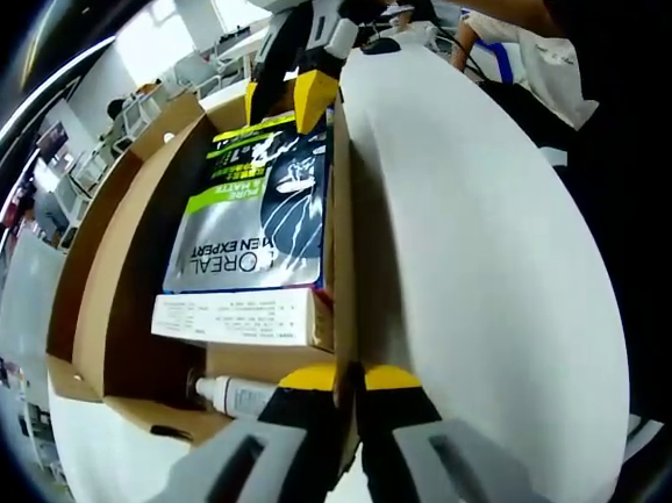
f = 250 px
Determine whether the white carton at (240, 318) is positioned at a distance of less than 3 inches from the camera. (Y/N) N
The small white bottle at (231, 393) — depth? About 12.9 centimetres from the camera.
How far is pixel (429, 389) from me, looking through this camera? Depth: 13.5 centimetres.
